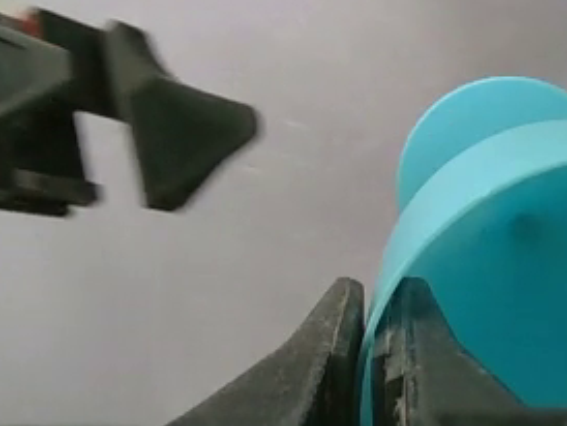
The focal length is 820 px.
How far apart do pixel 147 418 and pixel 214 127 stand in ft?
1.803

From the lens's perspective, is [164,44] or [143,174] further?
[164,44]

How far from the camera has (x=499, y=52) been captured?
0.813m

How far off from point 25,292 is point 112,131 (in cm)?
16.7

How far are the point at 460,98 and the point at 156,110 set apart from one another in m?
0.168

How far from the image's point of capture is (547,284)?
0.191 meters

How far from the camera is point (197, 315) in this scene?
827 millimetres

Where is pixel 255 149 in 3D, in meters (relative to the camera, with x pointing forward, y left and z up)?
(0.788, 0.024, 0.060)

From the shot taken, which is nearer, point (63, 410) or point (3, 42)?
point (3, 42)

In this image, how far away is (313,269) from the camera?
0.840 metres

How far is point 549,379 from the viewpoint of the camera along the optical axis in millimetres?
179

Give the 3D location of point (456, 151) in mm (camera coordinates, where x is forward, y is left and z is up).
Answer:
(267, -58, 20)

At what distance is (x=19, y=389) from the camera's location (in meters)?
0.808

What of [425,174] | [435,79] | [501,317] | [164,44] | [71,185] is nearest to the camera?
[501,317]

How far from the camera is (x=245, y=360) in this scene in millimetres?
855

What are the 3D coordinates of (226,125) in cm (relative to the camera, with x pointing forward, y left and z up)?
(36.4, 2.4, 3.8)

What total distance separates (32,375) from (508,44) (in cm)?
56.4

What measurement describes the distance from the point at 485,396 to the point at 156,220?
2.342 ft

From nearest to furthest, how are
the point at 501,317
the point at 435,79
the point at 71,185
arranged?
the point at 501,317 < the point at 71,185 < the point at 435,79

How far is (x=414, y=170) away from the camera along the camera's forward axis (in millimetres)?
274

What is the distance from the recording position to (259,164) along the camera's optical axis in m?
0.794

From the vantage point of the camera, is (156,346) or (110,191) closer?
(110,191)

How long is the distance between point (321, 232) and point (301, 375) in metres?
0.736
